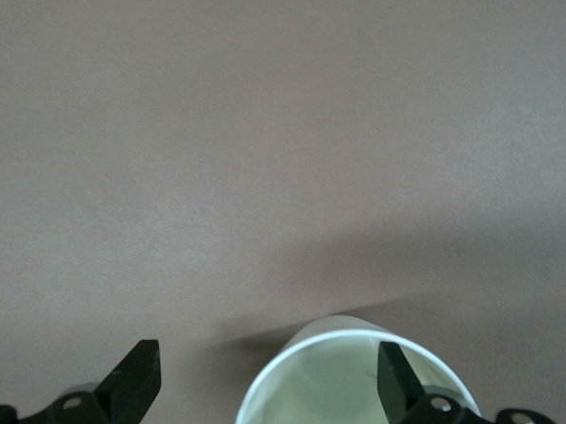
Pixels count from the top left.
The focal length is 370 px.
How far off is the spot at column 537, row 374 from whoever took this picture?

0.185 m or so.

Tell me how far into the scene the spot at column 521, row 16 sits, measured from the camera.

Depth: 0.205 m.

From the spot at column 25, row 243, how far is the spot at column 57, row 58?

The distance is about 0.109 m.

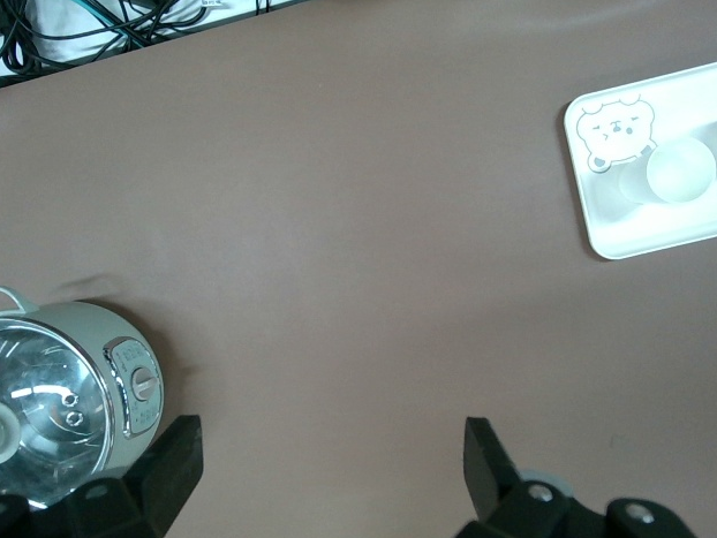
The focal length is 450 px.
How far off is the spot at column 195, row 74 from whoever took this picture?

0.616 m or so.

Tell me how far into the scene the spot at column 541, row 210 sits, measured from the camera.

Depth: 0.599 m.

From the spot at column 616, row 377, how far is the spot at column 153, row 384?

The distance is about 0.618 m.

